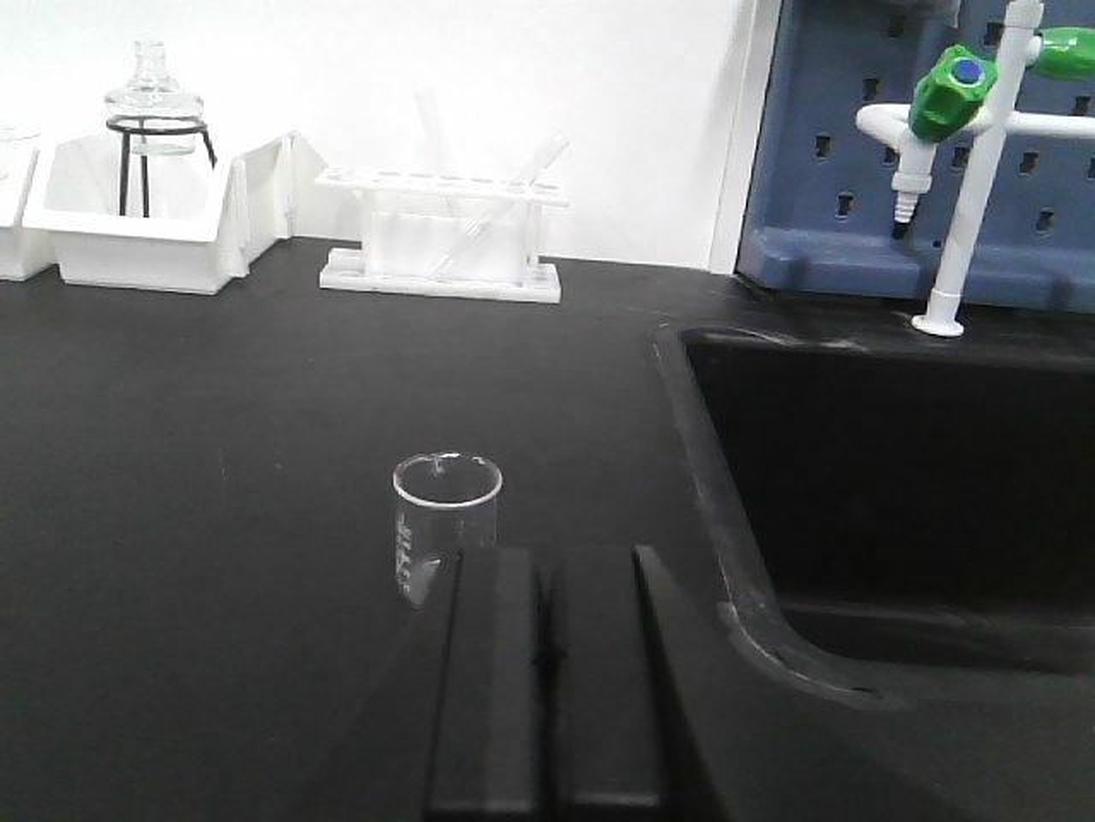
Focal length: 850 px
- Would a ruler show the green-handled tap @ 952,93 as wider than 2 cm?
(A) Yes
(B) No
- A
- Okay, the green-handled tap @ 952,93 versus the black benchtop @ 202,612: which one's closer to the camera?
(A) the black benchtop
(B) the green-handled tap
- A
